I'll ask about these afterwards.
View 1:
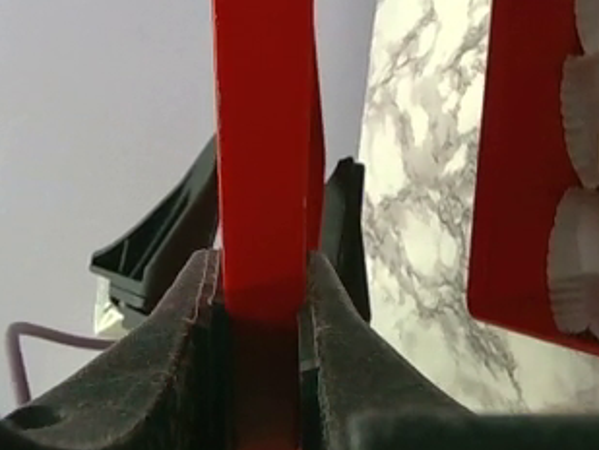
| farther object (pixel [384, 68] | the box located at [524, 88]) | Pixel [384, 68]. |
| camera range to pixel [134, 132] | 78 centimetres. |
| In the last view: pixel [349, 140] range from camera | 82 centimetres. |
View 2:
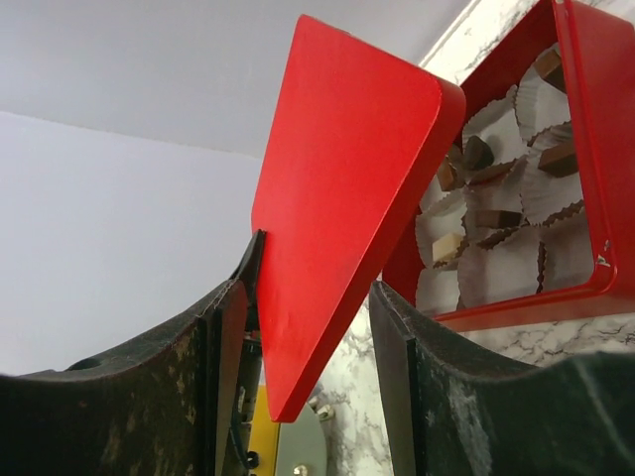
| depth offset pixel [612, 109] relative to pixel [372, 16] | -28 centimetres. |
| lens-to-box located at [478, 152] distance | 37 centimetres. |
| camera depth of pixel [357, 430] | 57 centimetres. |
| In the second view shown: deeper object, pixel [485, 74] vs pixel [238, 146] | Pixel [238, 146]. |
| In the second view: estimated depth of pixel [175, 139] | 85 centimetres. |
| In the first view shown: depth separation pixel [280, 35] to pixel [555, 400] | 31 centimetres. |
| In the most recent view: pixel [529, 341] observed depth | 30 centimetres. |
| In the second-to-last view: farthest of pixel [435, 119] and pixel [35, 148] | Pixel [35, 148]. |
